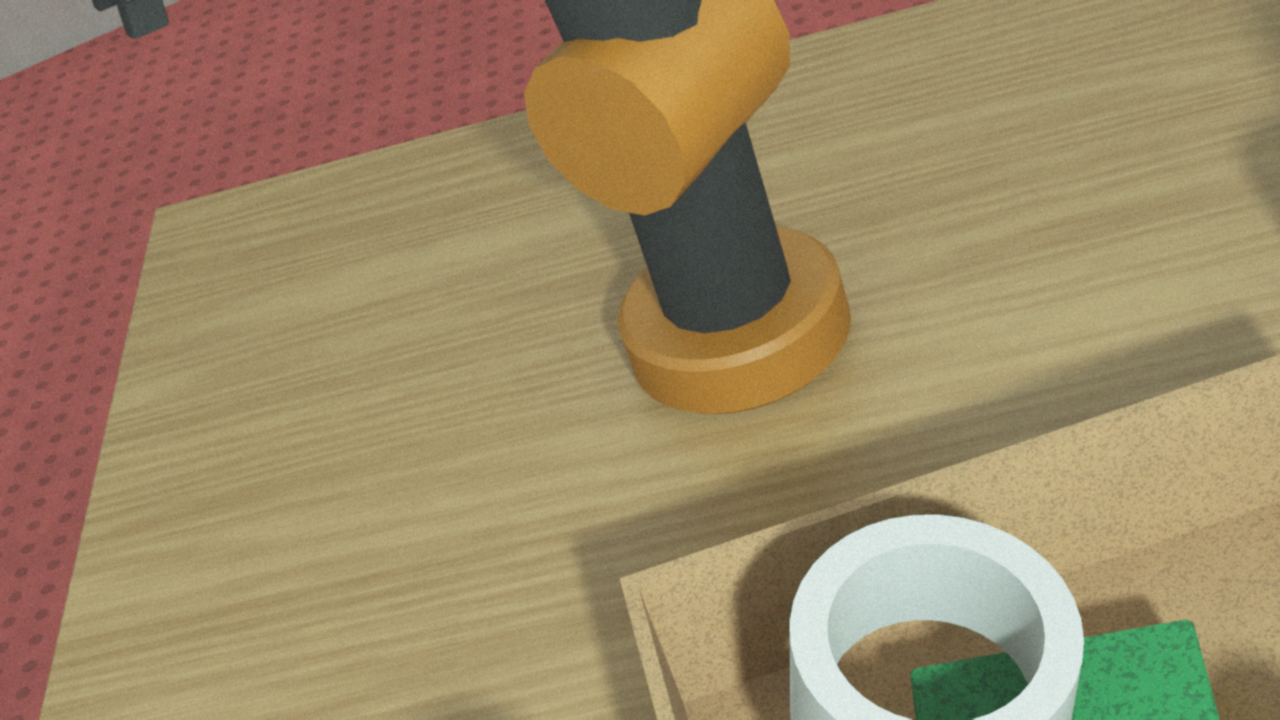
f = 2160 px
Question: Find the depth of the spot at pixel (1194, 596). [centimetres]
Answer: 87.3 cm

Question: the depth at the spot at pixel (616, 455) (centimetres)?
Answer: 104.7 cm

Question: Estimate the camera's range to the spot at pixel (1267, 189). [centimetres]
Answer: 106.8 cm

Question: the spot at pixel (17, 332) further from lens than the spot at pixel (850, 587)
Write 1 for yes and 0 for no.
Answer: 1

